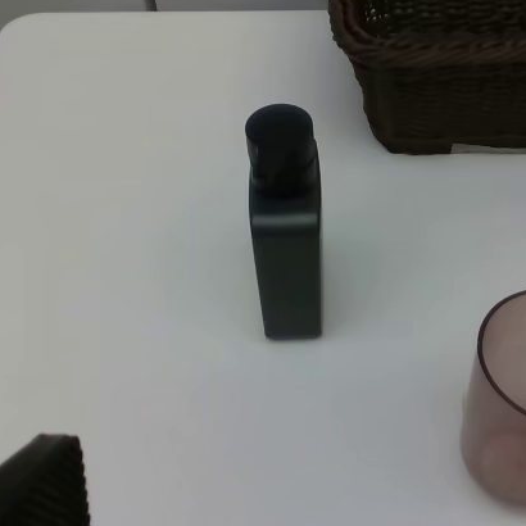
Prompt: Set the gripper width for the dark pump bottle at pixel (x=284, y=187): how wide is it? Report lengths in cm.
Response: approximately 3.2 centimetres

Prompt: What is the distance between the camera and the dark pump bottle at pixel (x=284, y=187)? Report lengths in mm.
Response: approximately 351 millimetres

